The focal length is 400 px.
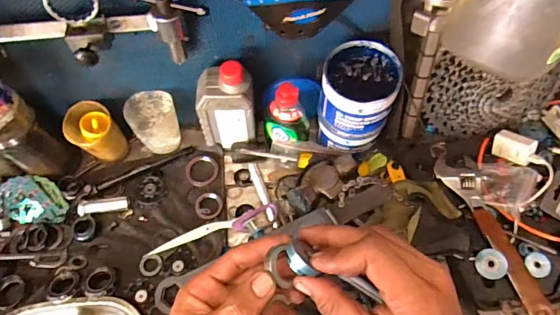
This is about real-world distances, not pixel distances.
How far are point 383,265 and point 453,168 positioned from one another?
432 millimetres

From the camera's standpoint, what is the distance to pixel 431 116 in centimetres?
60.5

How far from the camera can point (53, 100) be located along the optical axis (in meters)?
0.58

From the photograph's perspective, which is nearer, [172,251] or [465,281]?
[465,281]

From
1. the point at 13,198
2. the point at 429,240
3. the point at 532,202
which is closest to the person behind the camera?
the point at 429,240

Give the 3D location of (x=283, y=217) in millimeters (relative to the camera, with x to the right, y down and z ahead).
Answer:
(5, 91, 611)

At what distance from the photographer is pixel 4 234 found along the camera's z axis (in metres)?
0.61

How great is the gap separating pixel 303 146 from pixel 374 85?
14.3 cm

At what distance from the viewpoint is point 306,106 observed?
2.091ft

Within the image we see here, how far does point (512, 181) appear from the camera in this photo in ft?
1.79

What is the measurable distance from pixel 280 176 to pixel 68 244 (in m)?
0.33

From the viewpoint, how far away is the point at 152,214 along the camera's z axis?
623 millimetres

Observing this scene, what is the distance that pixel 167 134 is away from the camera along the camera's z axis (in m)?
0.62

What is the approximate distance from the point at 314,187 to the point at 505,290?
0.891ft

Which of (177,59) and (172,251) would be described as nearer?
(177,59)

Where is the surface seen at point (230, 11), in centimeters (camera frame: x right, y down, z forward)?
(-6.3, -18.5, 50.8)

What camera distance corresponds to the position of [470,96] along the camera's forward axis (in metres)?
0.56

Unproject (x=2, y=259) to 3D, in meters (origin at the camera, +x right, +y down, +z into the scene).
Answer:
(-0.401, 0.147, 0.580)

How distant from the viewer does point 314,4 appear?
0.46 meters

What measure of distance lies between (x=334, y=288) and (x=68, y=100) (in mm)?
505

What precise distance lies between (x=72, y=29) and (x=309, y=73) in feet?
1.06

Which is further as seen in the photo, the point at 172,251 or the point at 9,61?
the point at 172,251

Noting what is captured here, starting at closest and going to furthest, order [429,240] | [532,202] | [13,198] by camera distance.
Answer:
[429,240]
[532,202]
[13,198]
